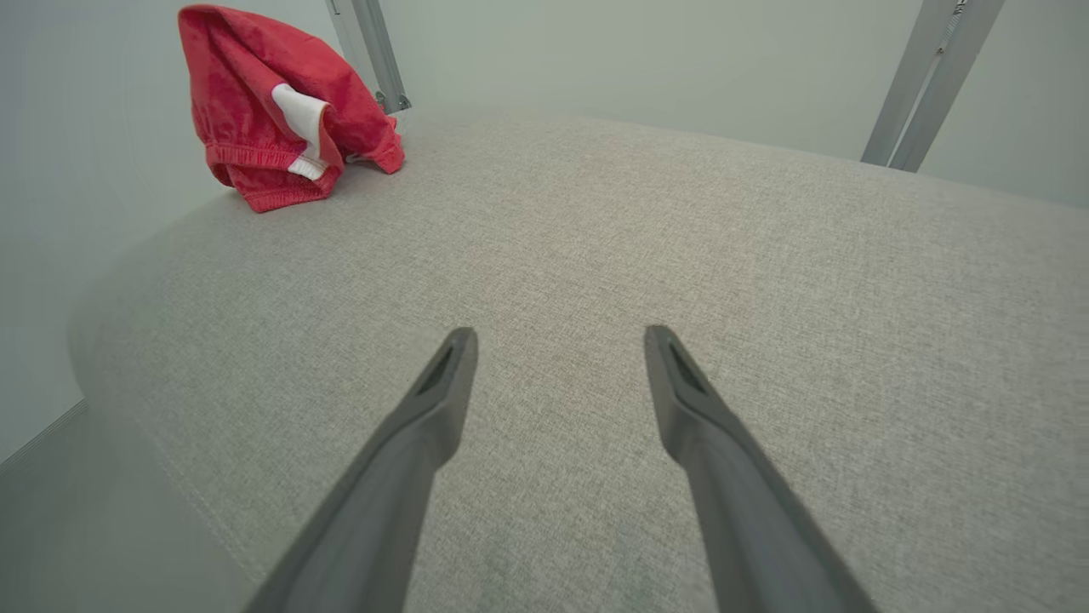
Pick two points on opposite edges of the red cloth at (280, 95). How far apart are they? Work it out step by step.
True size ≈ 14.4 cm
Endpoints: (193, 117), (359, 77)
Size in the image = √((359 − 193)² + (117 − 77)²) = 171 px
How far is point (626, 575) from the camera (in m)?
0.15
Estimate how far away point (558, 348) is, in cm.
22.4
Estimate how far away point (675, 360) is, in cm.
9.4
